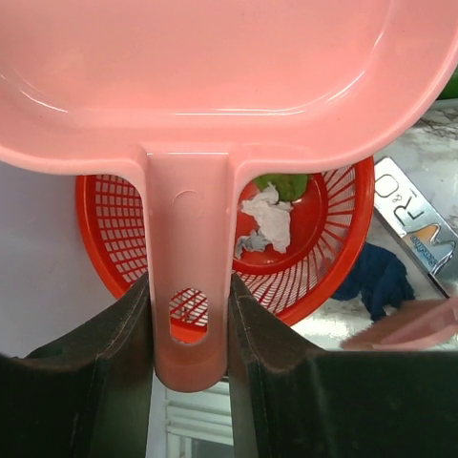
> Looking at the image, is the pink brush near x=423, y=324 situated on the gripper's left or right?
right
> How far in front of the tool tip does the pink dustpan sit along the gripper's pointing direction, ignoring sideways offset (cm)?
3.3 cm
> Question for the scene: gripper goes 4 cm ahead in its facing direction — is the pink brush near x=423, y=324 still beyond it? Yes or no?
yes
